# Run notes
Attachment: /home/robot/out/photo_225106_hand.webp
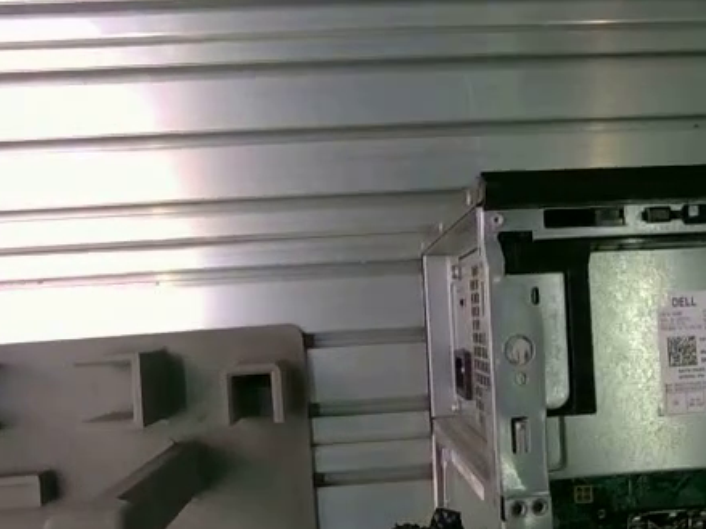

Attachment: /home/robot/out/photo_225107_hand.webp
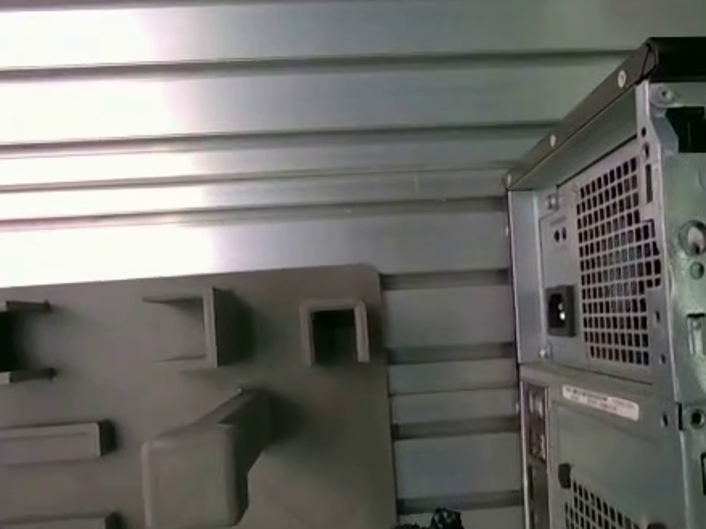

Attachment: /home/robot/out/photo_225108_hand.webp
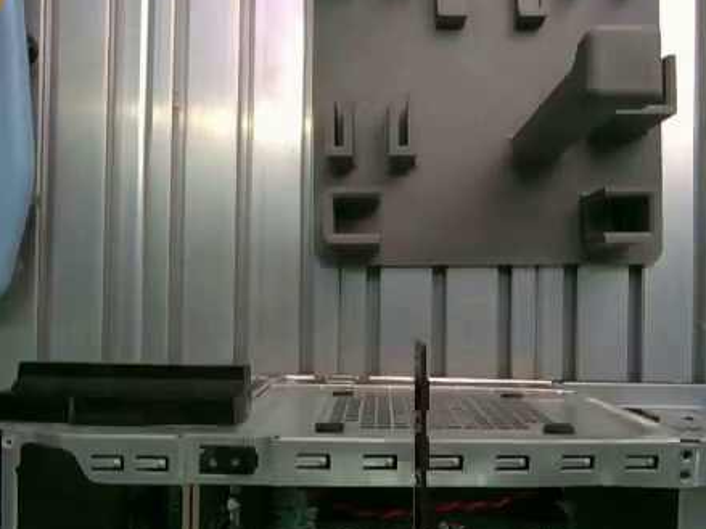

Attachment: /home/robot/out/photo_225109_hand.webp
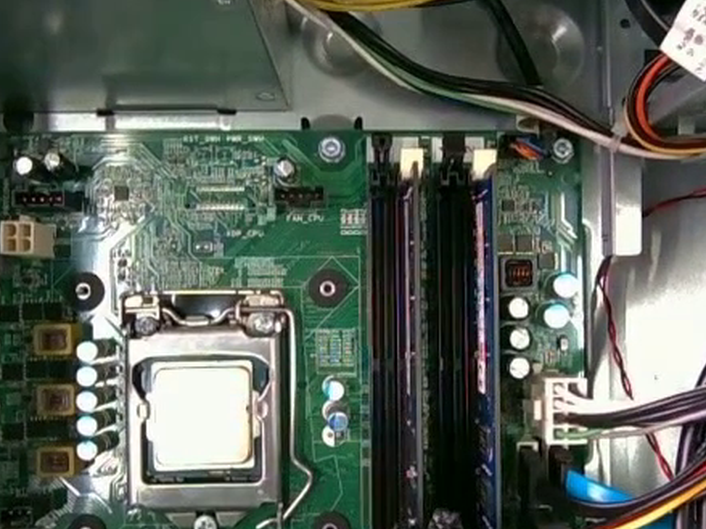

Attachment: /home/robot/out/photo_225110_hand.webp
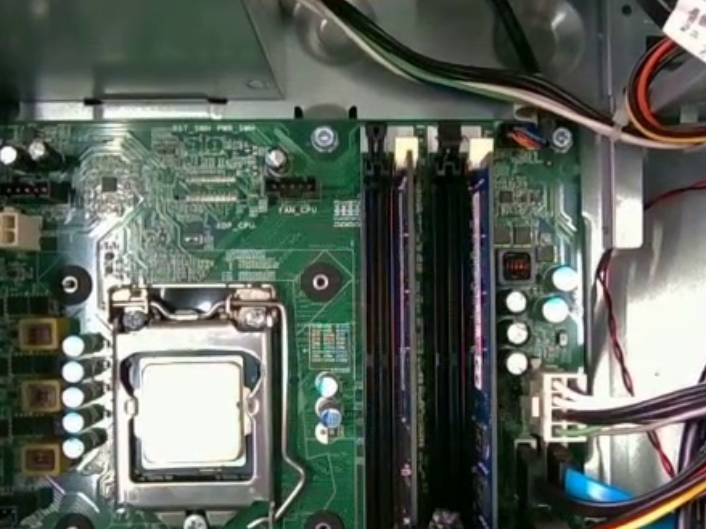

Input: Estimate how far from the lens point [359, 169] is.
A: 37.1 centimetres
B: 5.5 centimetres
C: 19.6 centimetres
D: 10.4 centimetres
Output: C: 19.6 centimetres
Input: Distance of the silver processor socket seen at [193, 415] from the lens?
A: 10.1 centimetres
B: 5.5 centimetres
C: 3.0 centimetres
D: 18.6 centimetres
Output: D: 18.6 centimetres
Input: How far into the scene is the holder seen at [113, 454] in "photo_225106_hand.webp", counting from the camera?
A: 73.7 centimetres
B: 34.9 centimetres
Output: B: 34.9 centimetres
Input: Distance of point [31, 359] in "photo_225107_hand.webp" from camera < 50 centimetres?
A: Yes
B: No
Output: A: Yes
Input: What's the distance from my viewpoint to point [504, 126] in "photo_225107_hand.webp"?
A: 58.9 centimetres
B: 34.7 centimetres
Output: B: 34.7 centimetres
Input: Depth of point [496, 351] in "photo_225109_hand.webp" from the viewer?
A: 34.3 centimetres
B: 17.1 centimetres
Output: B: 17.1 centimetres
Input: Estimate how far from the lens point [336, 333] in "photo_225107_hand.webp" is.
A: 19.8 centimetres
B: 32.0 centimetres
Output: B: 32.0 centimetres
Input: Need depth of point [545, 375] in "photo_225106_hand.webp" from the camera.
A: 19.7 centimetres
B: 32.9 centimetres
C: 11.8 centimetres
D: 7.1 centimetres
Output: A: 19.7 centimetres
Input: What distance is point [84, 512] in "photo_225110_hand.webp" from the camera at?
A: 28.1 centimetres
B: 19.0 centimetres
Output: B: 19.0 centimetres
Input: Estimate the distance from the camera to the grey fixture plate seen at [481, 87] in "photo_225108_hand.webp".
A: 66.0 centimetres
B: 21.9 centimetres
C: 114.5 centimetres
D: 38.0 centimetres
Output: D: 38.0 centimetres
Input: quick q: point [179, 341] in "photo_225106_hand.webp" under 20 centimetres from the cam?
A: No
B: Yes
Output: A: No
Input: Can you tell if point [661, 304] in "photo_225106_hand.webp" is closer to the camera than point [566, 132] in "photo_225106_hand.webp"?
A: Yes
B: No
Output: A: Yes
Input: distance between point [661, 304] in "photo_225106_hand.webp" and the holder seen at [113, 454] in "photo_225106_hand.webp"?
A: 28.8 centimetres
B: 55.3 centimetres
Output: A: 28.8 centimetres
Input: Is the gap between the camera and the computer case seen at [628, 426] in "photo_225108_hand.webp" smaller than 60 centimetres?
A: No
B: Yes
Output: B: Yes
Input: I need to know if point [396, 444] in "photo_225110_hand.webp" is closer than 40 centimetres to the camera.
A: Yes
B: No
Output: A: Yes
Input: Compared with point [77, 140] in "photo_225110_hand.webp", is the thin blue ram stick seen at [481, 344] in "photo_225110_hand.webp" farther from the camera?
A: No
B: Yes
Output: A: No
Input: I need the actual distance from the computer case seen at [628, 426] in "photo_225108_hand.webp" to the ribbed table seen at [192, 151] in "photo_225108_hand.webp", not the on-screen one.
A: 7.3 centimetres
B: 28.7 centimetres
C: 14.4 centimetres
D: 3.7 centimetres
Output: B: 28.7 centimetres
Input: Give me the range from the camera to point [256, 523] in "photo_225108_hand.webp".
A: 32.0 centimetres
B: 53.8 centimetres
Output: A: 32.0 centimetres
